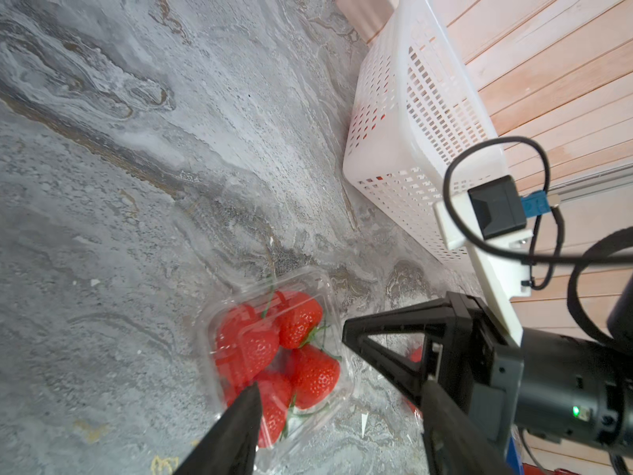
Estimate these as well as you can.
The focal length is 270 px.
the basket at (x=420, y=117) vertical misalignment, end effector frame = Up by 2.5 inches
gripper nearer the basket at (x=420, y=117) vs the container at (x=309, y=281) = The container
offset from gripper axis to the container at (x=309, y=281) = Left by 1.1 inches / down by 1.9 inches
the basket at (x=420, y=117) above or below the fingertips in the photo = Above
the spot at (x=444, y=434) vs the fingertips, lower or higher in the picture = Lower
